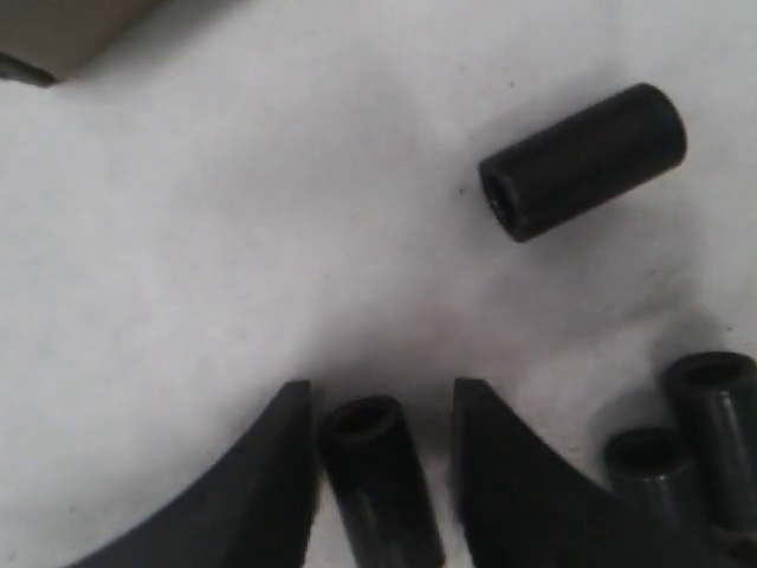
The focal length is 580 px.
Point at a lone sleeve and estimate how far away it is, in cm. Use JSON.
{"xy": [587, 160], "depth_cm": 10.3}
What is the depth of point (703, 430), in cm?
11.4
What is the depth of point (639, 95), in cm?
10.6
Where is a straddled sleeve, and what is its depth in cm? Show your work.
Pixel: (377, 485)
Edges: (337, 503), (424, 475)
Apparent span = sqrt((424 - 337)^2 + (503 - 475)^2) = 91 px
Actual span: about 1.7 cm
Depth = focal length * actual span / apparent span = 580 * 1.7 / 91 = 10.8 cm
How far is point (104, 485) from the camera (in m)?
0.112
